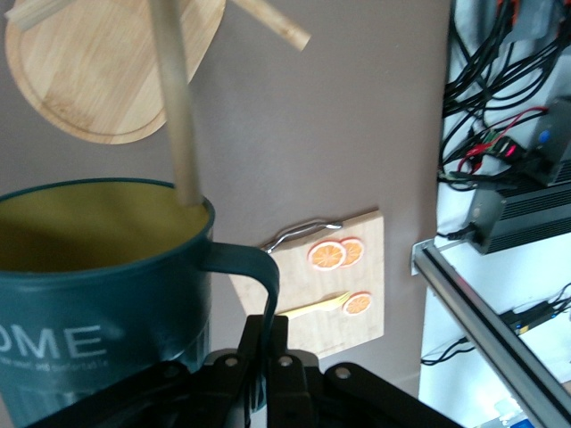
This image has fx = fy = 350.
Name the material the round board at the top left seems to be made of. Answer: Light-coloured wood
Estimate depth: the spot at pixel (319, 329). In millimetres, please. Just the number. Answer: 634
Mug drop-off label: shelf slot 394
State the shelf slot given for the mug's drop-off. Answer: The mug should go to shelf slot 394.
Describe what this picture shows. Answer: A robot gripper is near a dark teal mug on a grey surface, with wooden boards, orange slices and a wooden utensil nearby, and cables and electronics off to the right.
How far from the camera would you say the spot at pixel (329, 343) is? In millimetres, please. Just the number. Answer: 674
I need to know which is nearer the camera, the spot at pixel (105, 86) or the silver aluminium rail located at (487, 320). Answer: spot at pixel (105, 86)
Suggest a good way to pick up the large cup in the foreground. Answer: Grip it by its handle
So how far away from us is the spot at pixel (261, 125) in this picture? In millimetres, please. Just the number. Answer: 388
